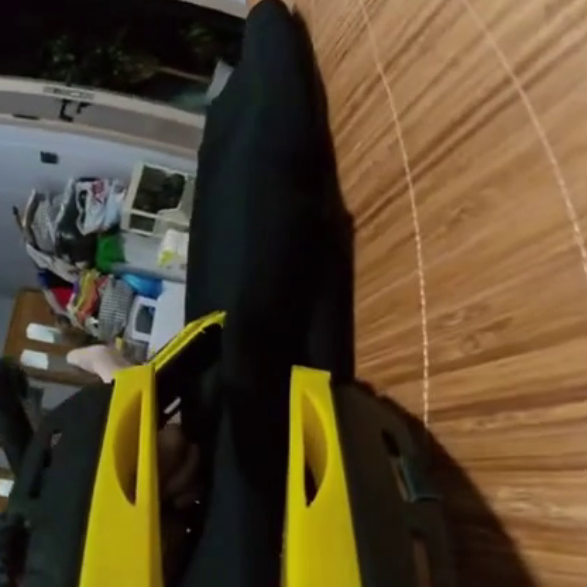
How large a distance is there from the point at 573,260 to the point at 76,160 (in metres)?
3.088

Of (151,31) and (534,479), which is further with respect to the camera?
(151,31)

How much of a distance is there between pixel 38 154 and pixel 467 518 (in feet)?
10.514

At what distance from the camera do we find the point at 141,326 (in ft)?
8.735

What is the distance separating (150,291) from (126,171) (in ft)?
2.972

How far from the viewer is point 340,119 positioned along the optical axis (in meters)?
0.312

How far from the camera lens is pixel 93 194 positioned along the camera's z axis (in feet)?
8.414

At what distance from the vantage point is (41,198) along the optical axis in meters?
2.629

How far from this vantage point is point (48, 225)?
2.552 metres

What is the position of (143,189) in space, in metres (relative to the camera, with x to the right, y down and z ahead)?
(-1.002, -0.749, 2.595)

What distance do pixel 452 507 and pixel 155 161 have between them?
285.3 cm

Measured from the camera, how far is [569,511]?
0.102 m

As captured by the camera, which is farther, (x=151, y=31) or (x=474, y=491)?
(x=151, y=31)

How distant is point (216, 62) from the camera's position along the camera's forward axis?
3.240m

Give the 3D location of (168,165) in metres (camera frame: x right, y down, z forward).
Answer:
(-0.834, -0.918, 2.648)

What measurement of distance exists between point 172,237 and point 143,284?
44.6cm

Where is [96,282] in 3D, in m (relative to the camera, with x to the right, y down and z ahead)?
(-1.422, -0.125, 2.674)

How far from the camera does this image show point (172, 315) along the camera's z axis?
2.702 m

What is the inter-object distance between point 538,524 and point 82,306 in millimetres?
2945

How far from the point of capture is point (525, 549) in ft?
0.357
